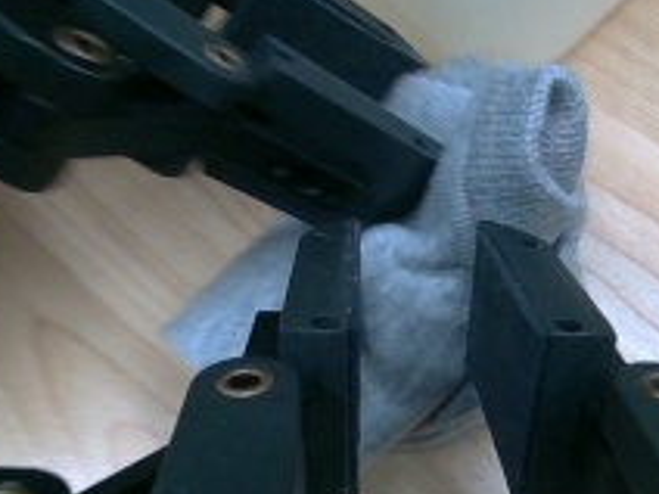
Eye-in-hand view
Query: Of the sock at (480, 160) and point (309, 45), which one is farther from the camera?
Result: point (309, 45)
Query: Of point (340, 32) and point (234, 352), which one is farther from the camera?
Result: point (340, 32)
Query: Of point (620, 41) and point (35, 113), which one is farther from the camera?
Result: point (620, 41)
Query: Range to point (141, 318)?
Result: ~5.8 inches
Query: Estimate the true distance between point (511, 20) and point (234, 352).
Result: ~3.8 inches
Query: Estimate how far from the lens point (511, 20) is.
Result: ~5.8 inches
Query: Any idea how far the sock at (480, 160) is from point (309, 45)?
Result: ~2.1 inches
